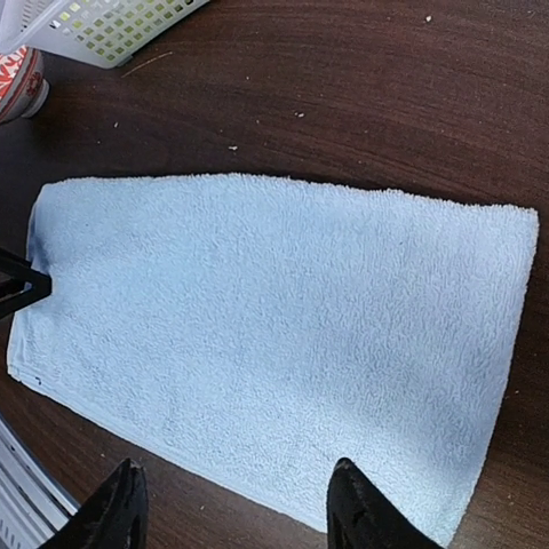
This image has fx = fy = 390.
If the camera were level and pointing due north, would the red-and-white patterned dish at pixel (13, 88) be toward the east or west?
=> west
To put the red-and-white patterned dish at pixel (13, 88) at the image centre by turning the camera, should the camera turn right or left?
=> left
